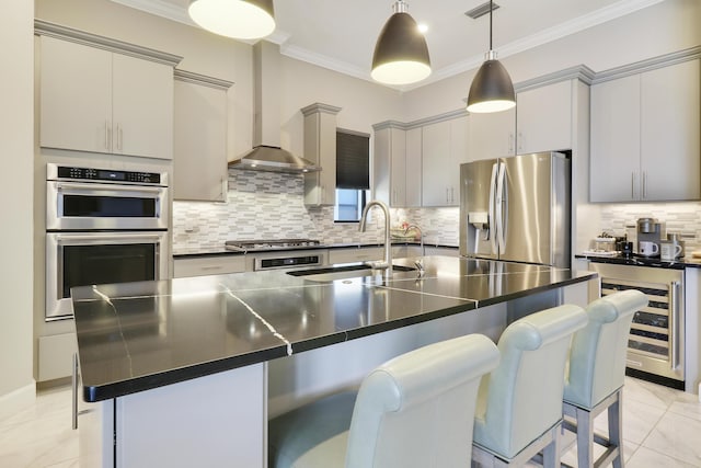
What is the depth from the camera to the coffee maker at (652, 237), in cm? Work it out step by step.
Edge pixels: (650, 217), (650, 257)
Actual size across the line of sight ≈ 33.4 cm
Size in the image = 257 - 217 = 40 px
Focal length ≈ 400 px
Depth = focal length × actual size / size in the image = 400 × 33.4 / 40 = 334.0 cm
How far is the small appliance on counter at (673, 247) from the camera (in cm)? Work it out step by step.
Edge pixels: (672, 233), (672, 261)
Actual size across the line of sight ≈ 22.5 cm
Size in the image = 261 - 233 = 28 px
Depth = focal length × actual size / size in the image = 400 × 22.5 / 28 = 321.4 cm
